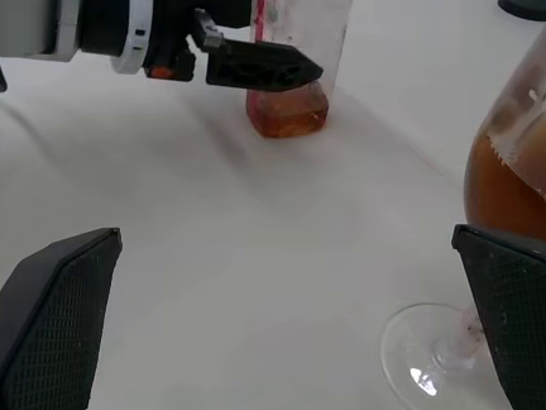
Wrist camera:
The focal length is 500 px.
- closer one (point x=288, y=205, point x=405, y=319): Point x=405, y=319
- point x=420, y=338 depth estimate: 24.7cm
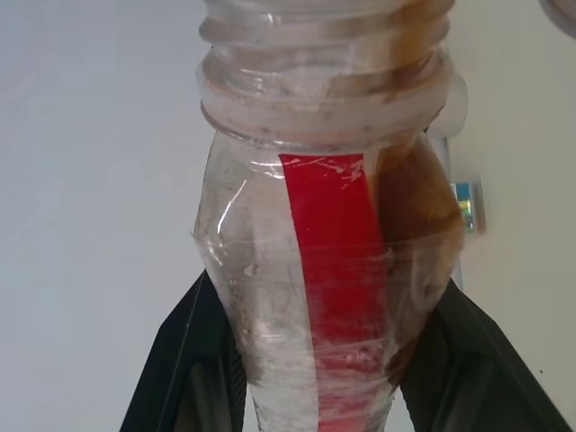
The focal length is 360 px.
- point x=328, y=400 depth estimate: 7.1cm
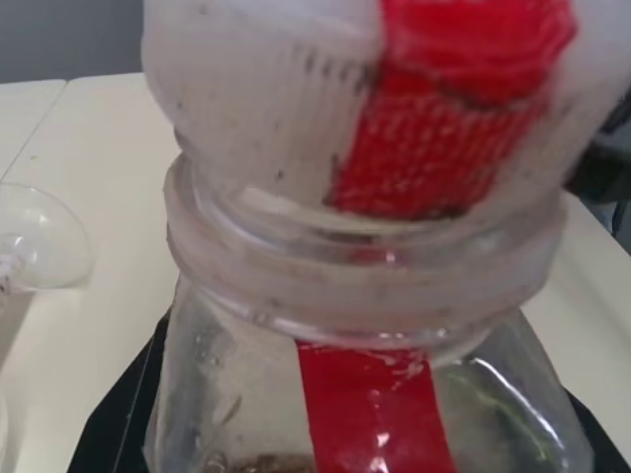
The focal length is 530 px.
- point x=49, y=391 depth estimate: 24.4cm
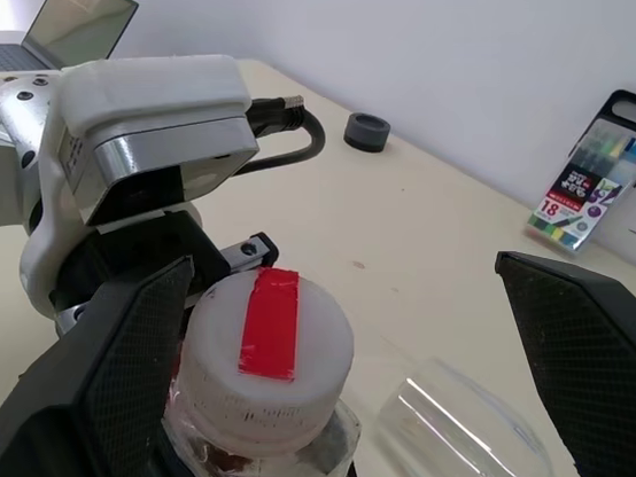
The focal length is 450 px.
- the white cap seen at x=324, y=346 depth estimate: 10.8cm
